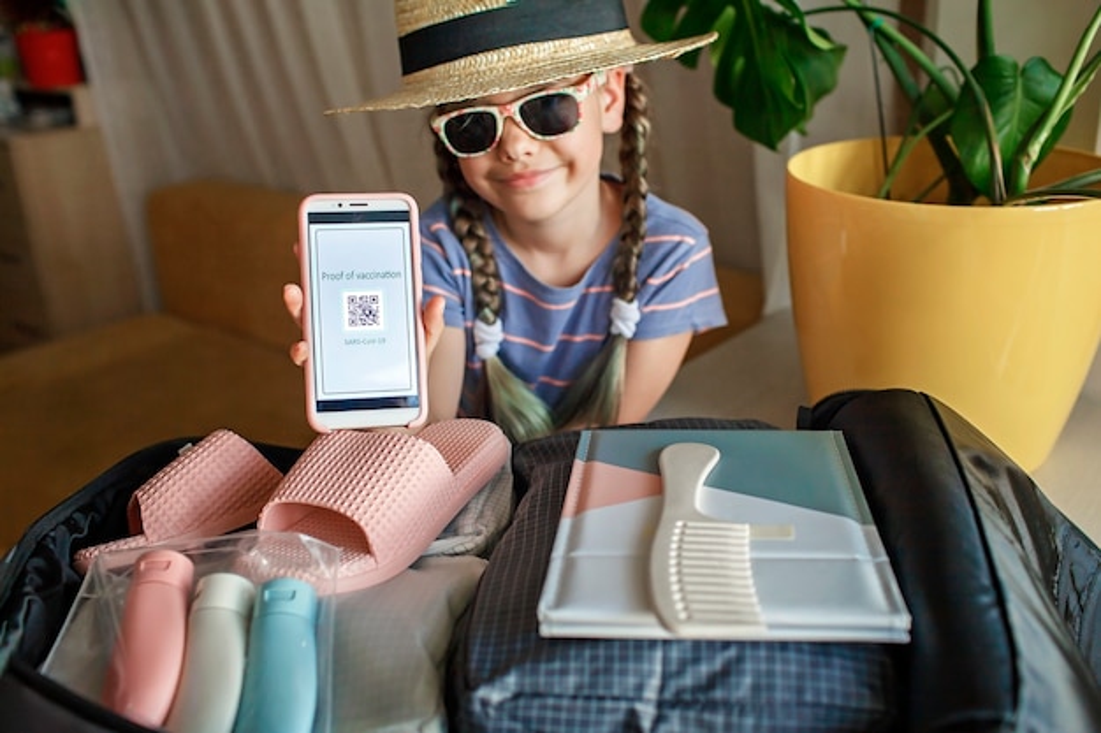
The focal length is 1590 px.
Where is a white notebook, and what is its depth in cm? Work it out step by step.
Position in the image: (774, 524)
Opposite edges: (556, 535), (883, 552)
Size in pixels = √((883 - 556)² + (552 - 535)²) = 327 px
Real size ≈ 18.6 cm
Distance = focal length · real size / size in pixels = 1590 · 18.6 / 327 = 90.4 cm
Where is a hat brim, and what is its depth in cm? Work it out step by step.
Position in the image: (519, 71)
Opposite edges: (326, 113), (716, 36)
Size in pixels = √((716 - 326)² + (113 - 36)²) = 398 px
Real size ≈ 31.3 cm
Distance = focal length · real size / size in pixels = 1590 · 31.3 / 398 = 125.0 cm
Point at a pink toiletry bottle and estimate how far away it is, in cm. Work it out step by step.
Position in the image: (150, 638)
Opposite edges: (134, 721), (167, 551)
Size in pixels = √((167 - 134)² + (721 - 551)²) = 173 px
Real size ≈ 9.8 cm
Distance = focal length · real size / size in pixels = 1590 · 9.8 / 173 = 90.1 cm
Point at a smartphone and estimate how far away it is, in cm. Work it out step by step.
Position in the image: (363, 312)
Opposite edges: (356, 194), (368, 426)
Size in pixels = √((368 - 356)² + (426 - 194)²) = 232 px
Real size ≈ 16.7 cm
Distance = focal length · real size / size in pixels = 1590 · 16.7 / 232 = 114.5 cm
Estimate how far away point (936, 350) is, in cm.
122.0
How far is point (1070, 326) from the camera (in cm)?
121.2
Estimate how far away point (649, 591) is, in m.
0.873
